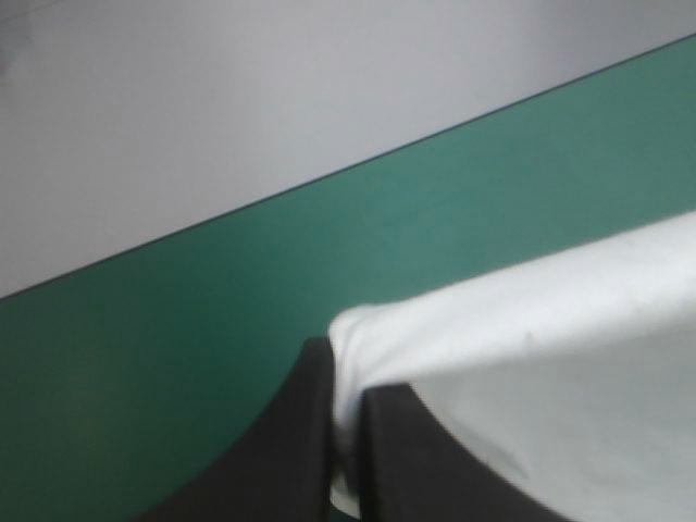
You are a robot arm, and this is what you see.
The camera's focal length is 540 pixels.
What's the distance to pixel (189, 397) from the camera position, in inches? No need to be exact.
Maybe 12 in.
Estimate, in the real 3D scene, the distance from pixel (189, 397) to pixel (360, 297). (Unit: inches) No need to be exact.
I'd say 4 in.
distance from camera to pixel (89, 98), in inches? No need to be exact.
It's roughly 17 in from the lens.
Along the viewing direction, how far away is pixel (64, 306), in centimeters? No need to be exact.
34 cm from the camera.
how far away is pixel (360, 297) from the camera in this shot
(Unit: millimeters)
Pixel (360, 297) sits about 320 mm away.
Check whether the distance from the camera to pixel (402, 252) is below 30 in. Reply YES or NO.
YES
